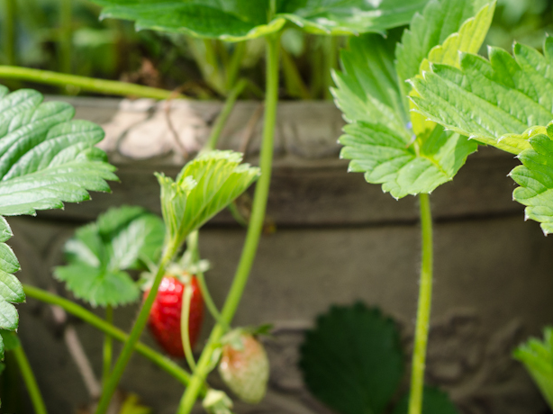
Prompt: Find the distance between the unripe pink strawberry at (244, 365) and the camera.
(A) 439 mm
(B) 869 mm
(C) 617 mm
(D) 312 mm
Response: D

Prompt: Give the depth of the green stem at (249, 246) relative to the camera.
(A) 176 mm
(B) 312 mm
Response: B

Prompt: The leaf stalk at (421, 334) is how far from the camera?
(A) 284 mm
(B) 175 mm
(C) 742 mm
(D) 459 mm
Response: A

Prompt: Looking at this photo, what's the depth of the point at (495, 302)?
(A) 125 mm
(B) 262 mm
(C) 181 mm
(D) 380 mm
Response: D

